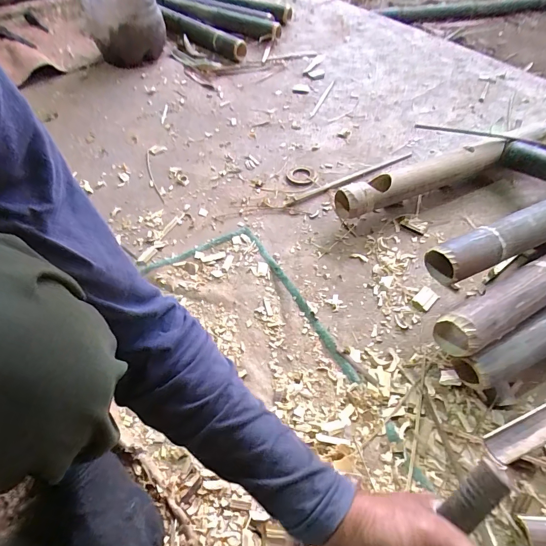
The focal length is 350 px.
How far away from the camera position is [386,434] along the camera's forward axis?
48.7 centimetres

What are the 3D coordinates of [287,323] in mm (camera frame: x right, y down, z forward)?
(25, 86, 601)

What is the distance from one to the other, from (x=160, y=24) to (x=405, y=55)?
0.785m

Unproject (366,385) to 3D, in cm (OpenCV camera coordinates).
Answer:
(14.0, 16.9, 52.7)

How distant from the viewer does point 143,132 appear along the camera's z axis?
944 mm

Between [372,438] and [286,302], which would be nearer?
[372,438]

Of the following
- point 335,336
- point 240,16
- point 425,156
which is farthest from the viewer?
point 240,16

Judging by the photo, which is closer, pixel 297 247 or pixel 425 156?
pixel 297 247

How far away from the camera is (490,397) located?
0.507m

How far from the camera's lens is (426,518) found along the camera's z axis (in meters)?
0.265

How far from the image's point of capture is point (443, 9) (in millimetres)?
1719

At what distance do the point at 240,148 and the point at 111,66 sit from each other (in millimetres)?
622

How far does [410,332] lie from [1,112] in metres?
0.579

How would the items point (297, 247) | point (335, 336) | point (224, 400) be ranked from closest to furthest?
point (224, 400) → point (335, 336) → point (297, 247)

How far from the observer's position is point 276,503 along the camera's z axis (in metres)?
0.293

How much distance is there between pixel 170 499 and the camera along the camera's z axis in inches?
17.80

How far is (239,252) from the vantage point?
694 millimetres

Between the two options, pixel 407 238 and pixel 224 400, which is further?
pixel 407 238

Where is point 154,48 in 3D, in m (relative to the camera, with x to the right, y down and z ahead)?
(-0.382, -0.721, 1.134)

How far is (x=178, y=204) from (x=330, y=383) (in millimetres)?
510

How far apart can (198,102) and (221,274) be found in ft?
2.092

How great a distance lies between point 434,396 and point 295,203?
45.7 centimetres

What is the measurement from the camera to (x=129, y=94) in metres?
1.055
